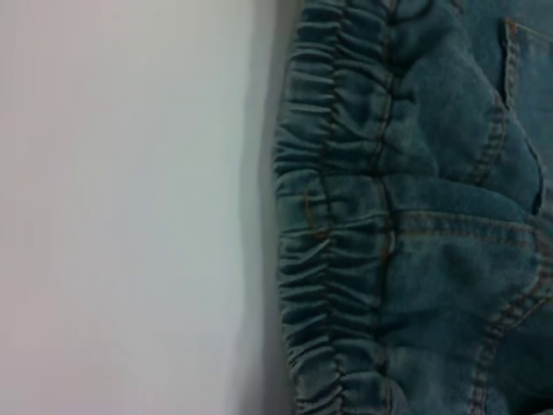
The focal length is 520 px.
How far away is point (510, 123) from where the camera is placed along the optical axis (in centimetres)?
24.0

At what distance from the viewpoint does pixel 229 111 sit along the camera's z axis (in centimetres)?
19.6

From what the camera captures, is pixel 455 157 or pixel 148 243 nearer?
pixel 148 243

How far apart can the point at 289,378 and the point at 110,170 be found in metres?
0.10

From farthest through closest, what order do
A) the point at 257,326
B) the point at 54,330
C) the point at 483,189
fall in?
the point at 483,189, the point at 257,326, the point at 54,330

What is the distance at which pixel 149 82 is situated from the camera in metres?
0.18

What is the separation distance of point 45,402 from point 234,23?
0.14 metres

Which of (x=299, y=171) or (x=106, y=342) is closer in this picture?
(x=106, y=342)

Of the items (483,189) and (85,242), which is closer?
(85,242)

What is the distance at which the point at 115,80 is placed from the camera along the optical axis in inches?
6.89

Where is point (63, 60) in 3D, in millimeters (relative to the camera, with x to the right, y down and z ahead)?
(-65, -47, 168)

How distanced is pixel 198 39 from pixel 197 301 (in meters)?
0.09

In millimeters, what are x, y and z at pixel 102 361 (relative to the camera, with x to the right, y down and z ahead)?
(-52, 47, 163)

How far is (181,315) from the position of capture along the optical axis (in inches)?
7.00

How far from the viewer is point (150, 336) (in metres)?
0.17

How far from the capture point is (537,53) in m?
0.29

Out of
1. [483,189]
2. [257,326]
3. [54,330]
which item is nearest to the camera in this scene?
[54,330]

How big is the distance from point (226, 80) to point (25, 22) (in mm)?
68

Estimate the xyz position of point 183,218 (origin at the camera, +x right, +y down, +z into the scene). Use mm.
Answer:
(-30, 3, 182)

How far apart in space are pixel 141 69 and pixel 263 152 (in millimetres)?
53

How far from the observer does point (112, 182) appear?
0.561ft

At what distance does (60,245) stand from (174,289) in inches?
1.53

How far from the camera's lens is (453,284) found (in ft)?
0.72
